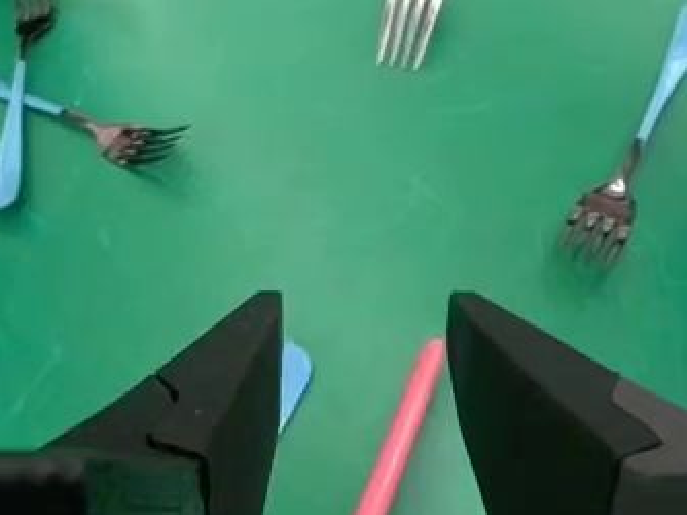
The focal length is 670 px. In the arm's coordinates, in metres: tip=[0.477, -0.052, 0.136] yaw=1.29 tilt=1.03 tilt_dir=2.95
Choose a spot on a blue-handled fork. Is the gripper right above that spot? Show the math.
Blue-handled fork: at (597, 227)
Going straight down, the gripper lands at: (393, 509)
Gap right in the image ≈ 0.088 m
Gap up in the image ≈ 0.103 m
Image right, in the arm's axes = (cos(yaw), sin(yaw)) = (cos(1.29), sin(1.29)) = (0.277, 0.961)
Image up, in the arm's axes = (-sin(yaw), cos(yaw)) = (-0.961, 0.277)
Move = gap right * image right + gap up * image up = 0.088 * (0.277, 0.961) + 0.103 * (-0.961, 0.277) = (-0.075, 0.113) m
Target = tip + move = (0.477, -0.052) + (-0.075, 0.113) = (0.402, 0.061) m
Distance to move = sqrt((-0.075)^2 + 0.113^2) = 0.136 m
Lined up (within 0.02 m)? 0.136 >= 0.02, so no
